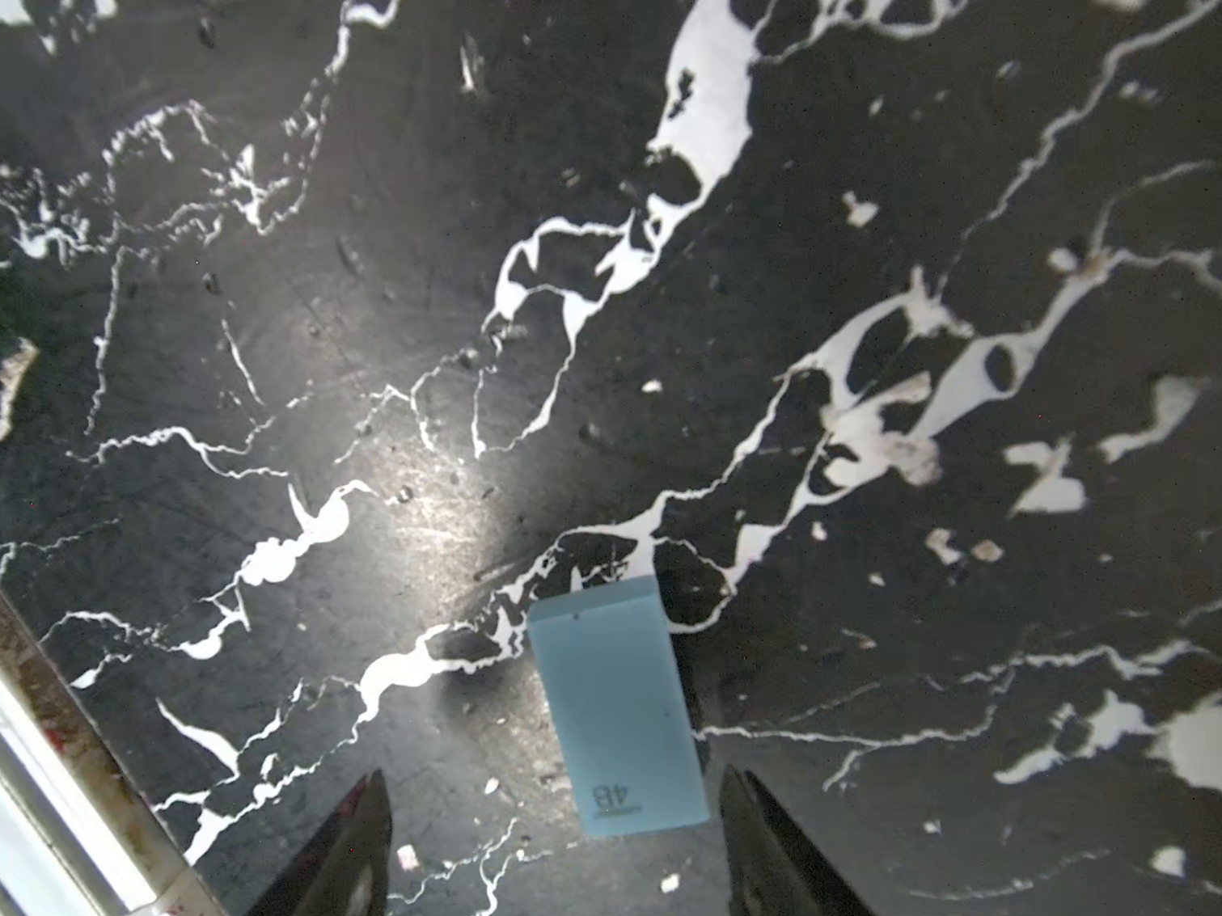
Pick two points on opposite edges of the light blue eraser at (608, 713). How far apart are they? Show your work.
Physical size ≈ 2.4 cm
Edge pixels: (555, 725), (684, 696)
Size in pixels = √((684 − 555)² + (725 − 696)²) = 132 px
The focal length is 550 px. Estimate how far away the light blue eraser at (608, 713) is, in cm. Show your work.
Depth = focal length × physical size ÷ size in pixels = 550 × 2.4 ÷ 132 = 10.0 cm
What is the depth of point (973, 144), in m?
0.084
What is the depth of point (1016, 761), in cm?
10.3
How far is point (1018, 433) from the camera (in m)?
0.091
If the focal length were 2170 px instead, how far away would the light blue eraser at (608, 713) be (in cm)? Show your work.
Depth = focal length × physical size ÷ size in pixels = 2170 × 2.4 ÷ 132 = 39.5 cm
